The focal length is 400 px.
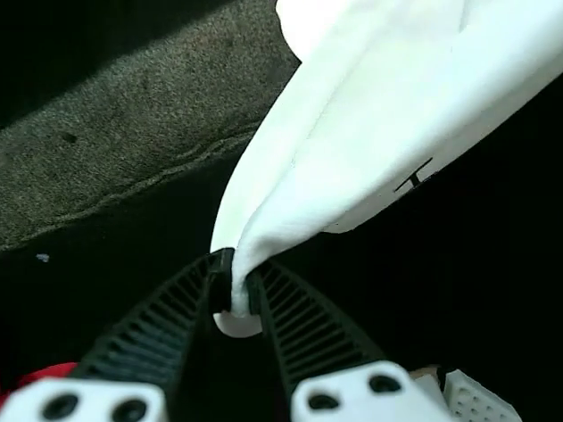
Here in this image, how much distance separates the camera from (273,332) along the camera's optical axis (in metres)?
0.097

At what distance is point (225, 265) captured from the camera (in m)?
0.127

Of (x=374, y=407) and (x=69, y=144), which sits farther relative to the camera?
(x=69, y=144)

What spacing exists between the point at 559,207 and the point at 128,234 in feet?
0.967

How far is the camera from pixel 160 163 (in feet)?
1.017

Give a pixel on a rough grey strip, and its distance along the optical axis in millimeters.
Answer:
[112,167], 323 millimeters

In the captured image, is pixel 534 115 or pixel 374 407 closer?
pixel 374 407

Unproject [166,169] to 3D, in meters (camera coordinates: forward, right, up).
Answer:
(0.308, -0.088, 0.031)

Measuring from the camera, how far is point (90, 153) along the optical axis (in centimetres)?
32.9

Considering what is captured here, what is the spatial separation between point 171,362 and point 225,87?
0.786 feet

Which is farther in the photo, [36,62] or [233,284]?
[36,62]

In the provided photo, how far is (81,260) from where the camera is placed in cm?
33.5

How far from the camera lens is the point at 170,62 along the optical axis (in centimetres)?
30.3

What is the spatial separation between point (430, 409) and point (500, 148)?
0.688ft

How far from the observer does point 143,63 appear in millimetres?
310

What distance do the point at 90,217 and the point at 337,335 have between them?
11.51 inches

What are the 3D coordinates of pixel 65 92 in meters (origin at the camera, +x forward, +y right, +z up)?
(0.334, -0.178, 0.098)

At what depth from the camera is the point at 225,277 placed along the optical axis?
0.124 m
